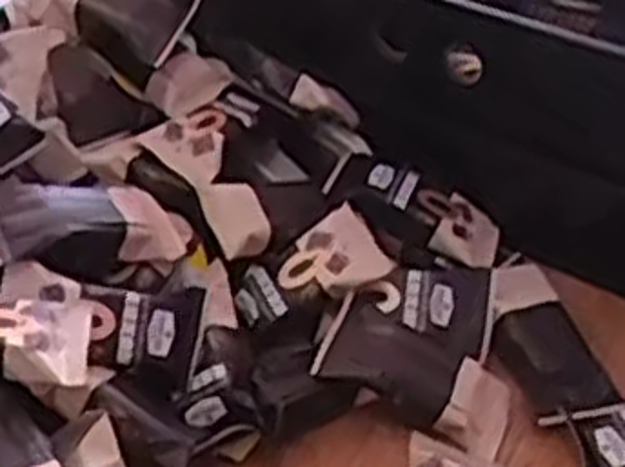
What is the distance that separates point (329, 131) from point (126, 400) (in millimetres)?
174

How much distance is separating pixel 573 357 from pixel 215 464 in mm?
145

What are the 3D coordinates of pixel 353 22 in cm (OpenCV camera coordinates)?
(1.8, -9.1, 49.3)

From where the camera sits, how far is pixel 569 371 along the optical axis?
1.437 feet

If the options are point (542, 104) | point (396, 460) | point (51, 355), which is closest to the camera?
point (51, 355)

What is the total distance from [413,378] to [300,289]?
0.186ft

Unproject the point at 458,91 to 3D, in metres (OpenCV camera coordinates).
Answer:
(0.062, -0.060, 0.483)

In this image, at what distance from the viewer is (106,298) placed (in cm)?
40.5

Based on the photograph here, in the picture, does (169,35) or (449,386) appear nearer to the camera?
(449,386)

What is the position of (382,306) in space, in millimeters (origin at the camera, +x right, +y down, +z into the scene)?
(28, 29, 449)

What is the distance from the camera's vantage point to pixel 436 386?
16.53 inches

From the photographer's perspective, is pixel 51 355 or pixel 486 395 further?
pixel 486 395

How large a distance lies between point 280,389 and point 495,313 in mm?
94

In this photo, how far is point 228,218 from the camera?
45.6cm

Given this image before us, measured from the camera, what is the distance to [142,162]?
46.5cm

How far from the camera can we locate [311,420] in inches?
16.73

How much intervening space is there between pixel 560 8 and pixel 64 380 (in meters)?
0.30

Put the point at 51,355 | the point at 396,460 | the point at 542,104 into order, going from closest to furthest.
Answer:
the point at 51,355
the point at 396,460
the point at 542,104

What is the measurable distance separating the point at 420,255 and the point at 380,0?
0.11 meters

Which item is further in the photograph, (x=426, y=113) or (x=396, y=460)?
(x=426, y=113)

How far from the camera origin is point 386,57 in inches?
19.45

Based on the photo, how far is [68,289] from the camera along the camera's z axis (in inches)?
15.82

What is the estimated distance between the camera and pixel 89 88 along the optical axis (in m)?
0.49
